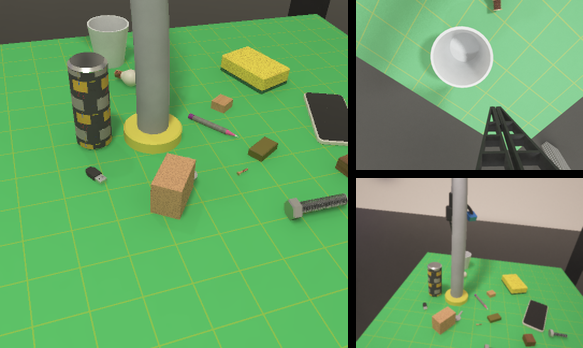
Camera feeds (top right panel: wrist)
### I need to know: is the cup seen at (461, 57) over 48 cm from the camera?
no

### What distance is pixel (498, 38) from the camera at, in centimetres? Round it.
about 26 cm

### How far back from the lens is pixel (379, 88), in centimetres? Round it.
about 117 cm

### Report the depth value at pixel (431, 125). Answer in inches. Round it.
about 52 in

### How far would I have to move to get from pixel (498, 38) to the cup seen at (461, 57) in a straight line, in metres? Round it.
about 0.07 m

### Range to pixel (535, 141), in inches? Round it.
about 54 in

